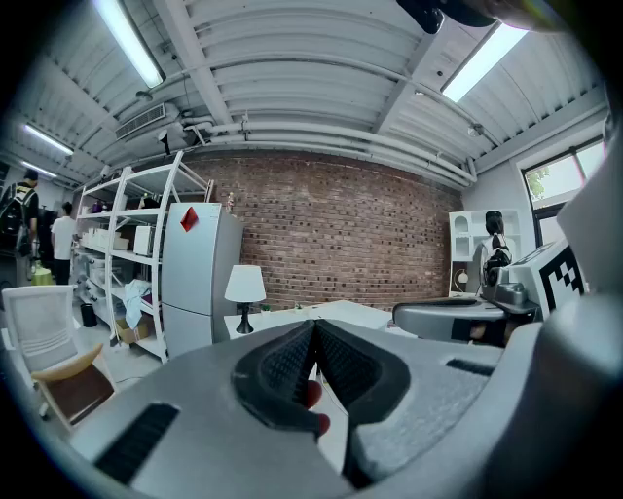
Prompt: Guess how far pixel <326, 214> is from the lens. Report lengths in metres. Roughly is fine.
Response: around 1.7 meters

Prompt: what is distance of pixel <432, 163> to the camera
Report lengths in metres. Roughly is fine.
Response: around 1.6 meters

Prompt: Between pixel <311, 213> and pixel <414, 318>, which is at greater depth?
Response: pixel <311, 213>

Prompt: How far from pixel <311, 213> is pixel <414, 318> (metres)? Roughly is fine.
Response: around 1.6 meters

Prompt: depth from camera for pixel <335, 196>
Report lengths in metres. Roughly is fine.
Response: around 1.7 meters

Prompt: More than 0.9 meters between the camera and pixel <441, 255>?
Response: yep

Prompt: Could you estimate how far pixel <365, 154> is from the camera (metres)? Roughly is fine.
Response: around 1.6 meters

